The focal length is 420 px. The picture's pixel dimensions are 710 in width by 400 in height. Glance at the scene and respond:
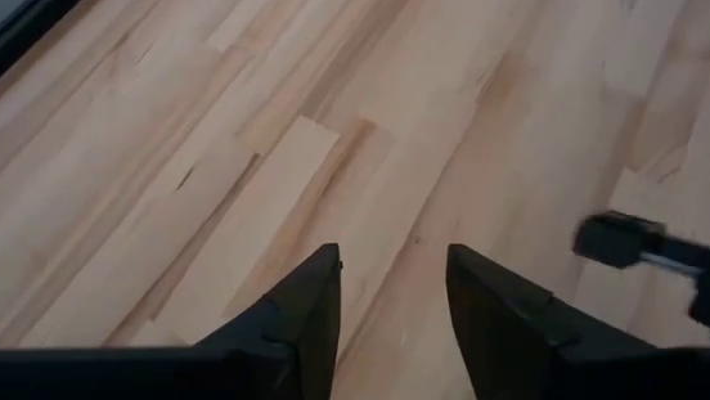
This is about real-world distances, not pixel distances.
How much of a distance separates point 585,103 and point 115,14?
0.461 metres

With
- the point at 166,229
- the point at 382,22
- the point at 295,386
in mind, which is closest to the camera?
the point at 295,386

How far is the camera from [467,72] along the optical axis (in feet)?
1.295

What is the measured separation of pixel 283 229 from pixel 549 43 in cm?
31.9

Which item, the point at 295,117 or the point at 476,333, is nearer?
the point at 476,333

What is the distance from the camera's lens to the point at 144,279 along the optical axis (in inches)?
12.82

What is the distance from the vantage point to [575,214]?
1.164 ft

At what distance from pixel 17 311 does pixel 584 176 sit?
0.473m

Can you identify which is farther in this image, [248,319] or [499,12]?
[499,12]

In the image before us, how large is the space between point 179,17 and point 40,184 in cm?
19.6

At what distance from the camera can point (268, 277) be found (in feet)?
1.084

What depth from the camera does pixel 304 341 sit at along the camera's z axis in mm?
63

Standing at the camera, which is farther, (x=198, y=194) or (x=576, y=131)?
(x=576, y=131)

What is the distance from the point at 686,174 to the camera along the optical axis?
0.370m

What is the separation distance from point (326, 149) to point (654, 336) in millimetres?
307

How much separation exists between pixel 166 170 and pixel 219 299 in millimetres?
119

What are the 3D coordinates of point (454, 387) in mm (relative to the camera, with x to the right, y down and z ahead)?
(74, 140, 310)

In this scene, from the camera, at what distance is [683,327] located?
32.8cm

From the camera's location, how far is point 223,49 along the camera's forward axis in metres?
0.393

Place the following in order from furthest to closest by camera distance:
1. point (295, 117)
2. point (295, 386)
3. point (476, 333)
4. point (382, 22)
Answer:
point (382, 22) > point (295, 117) > point (476, 333) > point (295, 386)

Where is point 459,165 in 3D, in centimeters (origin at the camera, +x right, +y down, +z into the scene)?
(9.2, -3.1, 36.5)

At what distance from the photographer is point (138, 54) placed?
0.388 metres

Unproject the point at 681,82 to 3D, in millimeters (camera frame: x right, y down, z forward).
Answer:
(323, -116, 400)
